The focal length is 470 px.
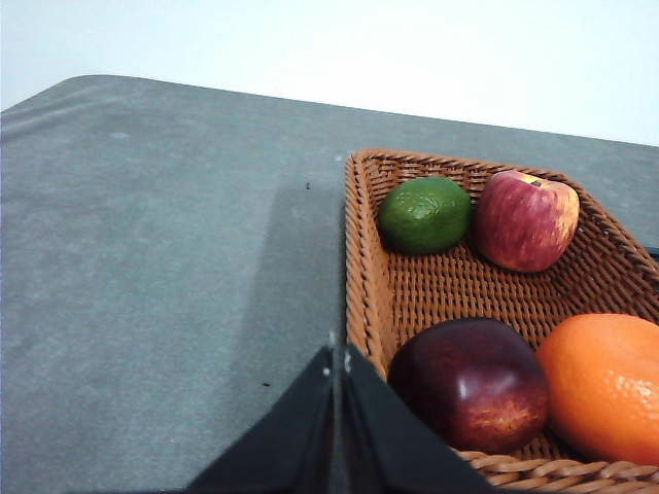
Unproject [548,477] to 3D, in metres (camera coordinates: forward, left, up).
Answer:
(0.167, -0.073, -0.082)

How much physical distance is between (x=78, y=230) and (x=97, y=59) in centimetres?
43.7

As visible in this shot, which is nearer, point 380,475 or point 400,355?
point 380,475

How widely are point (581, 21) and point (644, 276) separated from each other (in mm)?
494

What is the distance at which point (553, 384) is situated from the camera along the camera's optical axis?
21.8 cm

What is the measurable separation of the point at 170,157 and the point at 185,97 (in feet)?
0.694

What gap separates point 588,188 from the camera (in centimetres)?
55.7

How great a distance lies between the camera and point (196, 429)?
230mm

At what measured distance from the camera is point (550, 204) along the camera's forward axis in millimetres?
323

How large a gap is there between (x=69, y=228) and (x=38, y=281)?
0.065 metres

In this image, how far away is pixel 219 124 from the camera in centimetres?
58.6

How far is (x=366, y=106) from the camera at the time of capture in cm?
71.0

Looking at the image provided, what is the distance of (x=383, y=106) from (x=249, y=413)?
1.857ft

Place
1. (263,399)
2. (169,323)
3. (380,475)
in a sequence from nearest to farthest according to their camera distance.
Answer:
(380,475) → (263,399) → (169,323)

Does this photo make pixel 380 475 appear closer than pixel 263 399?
Yes

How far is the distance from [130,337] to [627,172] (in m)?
0.631

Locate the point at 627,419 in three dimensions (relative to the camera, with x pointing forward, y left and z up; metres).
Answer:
(0.196, -0.119, -0.072)

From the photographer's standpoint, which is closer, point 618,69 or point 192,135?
point 192,135

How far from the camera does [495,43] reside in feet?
2.161

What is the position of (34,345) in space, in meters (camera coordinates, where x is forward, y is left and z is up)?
(0.259, 0.170, -0.055)

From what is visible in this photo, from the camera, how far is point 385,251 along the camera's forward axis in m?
0.356

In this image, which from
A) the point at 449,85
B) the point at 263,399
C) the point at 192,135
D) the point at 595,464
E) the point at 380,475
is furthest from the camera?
the point at 449,85

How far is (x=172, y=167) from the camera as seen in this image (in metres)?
0.464
